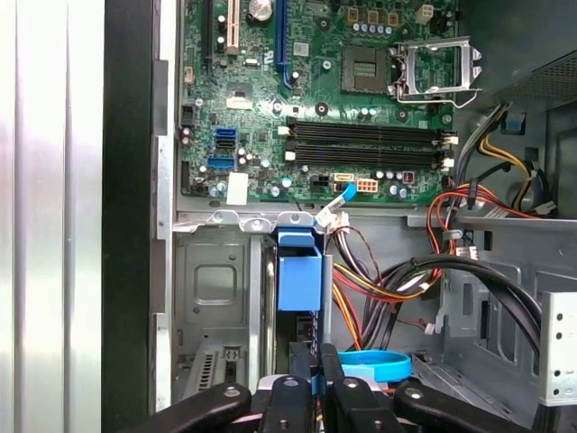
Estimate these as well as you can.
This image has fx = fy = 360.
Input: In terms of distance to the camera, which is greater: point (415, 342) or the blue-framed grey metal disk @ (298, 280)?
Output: point (415, 342)
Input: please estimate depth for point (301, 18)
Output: 0.310m
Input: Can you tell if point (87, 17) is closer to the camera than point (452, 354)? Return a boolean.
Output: true
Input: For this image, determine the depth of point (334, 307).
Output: 0.332m
